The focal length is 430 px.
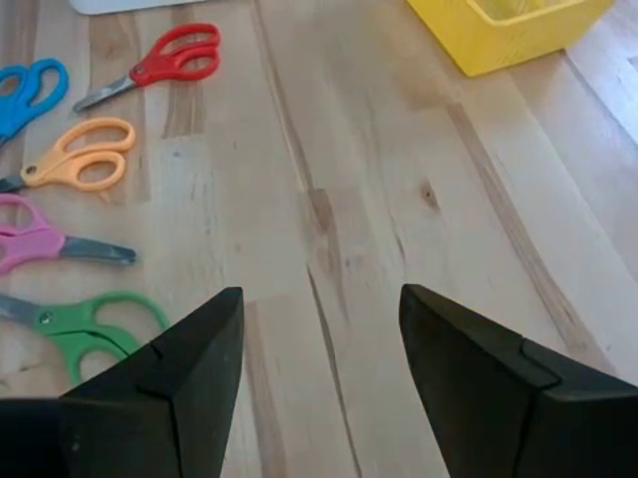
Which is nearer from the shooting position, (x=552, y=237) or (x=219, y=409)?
(x=219, y=409)

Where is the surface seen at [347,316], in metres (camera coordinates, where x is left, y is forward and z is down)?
(-0.015, 0.239, 0.042)

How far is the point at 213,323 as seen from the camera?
0.083 meters

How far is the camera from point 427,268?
25.3cm

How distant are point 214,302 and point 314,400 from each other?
0.466ft

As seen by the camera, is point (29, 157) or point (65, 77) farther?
point (65, 77)

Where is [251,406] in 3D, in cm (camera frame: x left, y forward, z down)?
(3.4, 21.7, 8.5)

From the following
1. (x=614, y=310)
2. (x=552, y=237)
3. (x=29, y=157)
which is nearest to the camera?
(x=614, y=310)

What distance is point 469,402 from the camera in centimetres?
8.2

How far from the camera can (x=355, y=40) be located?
34.0 centimetres

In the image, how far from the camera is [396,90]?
0.316 meters

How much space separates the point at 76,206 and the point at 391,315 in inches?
8.15

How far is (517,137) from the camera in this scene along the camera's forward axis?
298mm

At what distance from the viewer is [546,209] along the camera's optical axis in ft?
0.892

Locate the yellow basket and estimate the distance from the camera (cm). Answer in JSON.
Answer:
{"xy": [505, 35], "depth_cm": 28.0}

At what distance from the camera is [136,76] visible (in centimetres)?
31.3

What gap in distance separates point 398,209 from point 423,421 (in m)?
0.121

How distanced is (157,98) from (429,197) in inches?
8.11
